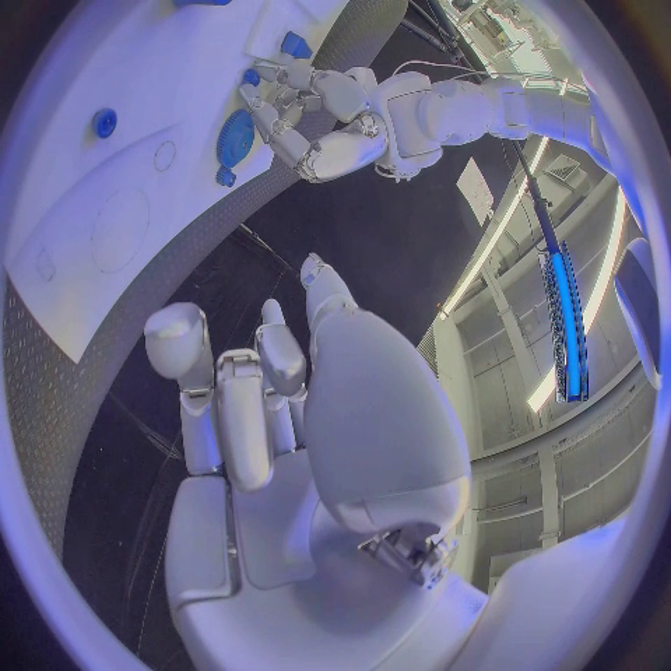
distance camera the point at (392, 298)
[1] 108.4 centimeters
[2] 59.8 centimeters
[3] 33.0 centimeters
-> [1] 108.4 centimeters
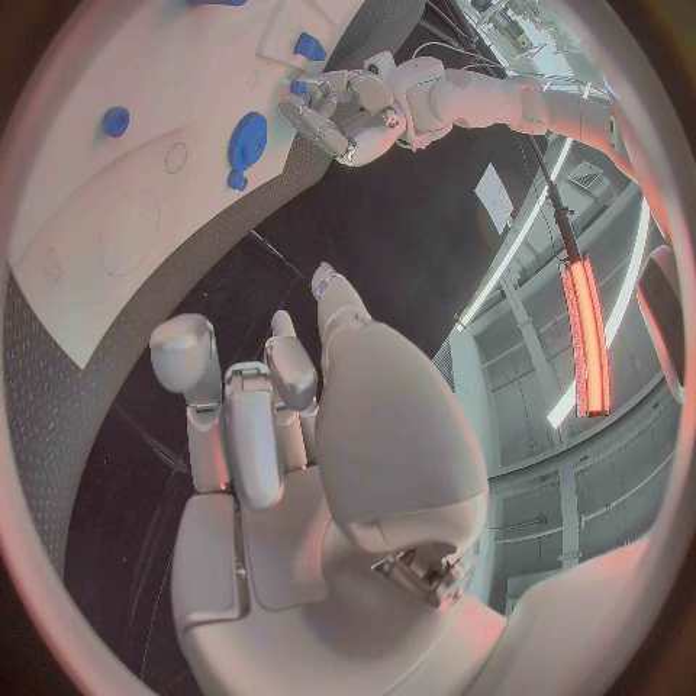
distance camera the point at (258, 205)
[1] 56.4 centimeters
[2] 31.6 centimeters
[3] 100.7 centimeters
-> [2] 31.6 centimeters
